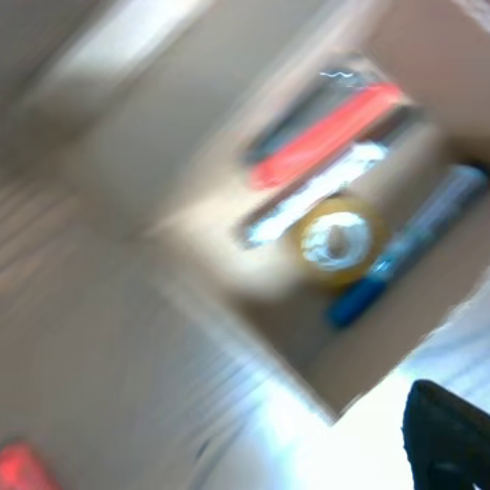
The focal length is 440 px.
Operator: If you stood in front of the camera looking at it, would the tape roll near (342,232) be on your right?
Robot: No.
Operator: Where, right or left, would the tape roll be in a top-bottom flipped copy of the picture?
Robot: Right.
